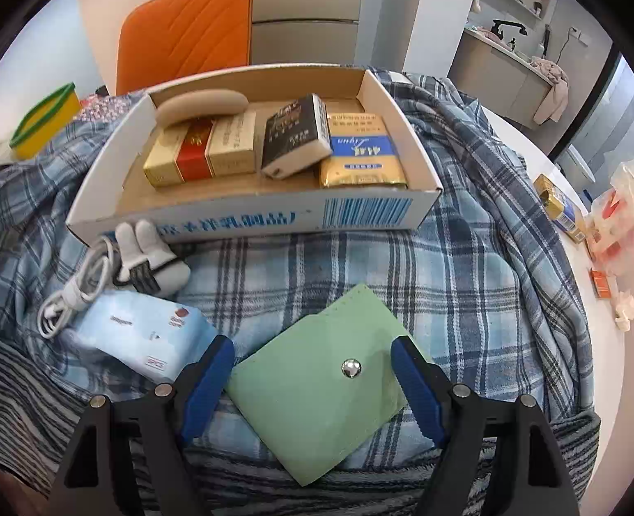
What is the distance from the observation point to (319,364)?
11.8 centimetres

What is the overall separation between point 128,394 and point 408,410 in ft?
0.500

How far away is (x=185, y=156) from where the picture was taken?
0.512ft

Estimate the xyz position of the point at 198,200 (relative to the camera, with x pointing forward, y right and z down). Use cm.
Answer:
(11.4, -5.9, -2.9)

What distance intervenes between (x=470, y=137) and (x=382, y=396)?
223mm

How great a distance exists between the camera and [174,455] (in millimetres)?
42

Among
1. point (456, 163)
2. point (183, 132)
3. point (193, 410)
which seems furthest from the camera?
point (456, 163)

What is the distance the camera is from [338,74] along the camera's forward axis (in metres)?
0.213

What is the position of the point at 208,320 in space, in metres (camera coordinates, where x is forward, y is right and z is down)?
(0.132, -0.062, 0.035)

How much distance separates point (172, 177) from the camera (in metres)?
0.166

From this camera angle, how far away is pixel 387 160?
162mm

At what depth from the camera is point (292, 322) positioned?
131mm

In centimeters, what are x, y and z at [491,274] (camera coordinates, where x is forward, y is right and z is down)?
(15.0, 12.6, 1.0)

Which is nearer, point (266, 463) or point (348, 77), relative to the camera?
point (266, 463)

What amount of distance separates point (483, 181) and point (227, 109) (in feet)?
0.738

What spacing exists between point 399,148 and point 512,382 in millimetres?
185

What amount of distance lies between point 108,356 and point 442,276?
208 mm

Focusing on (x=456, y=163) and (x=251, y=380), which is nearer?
(x=251, y=380)

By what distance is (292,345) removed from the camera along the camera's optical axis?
12.2 centimetres

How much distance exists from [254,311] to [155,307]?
55 millimetres

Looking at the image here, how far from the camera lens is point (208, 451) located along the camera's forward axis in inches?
3.64

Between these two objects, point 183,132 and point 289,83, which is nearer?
point 183,132

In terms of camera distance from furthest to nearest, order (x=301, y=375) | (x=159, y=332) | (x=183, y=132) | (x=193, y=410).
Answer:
(x=183, y=132)
(x=301, y=375)
(x=159, y=332)
(x=193, y=410)
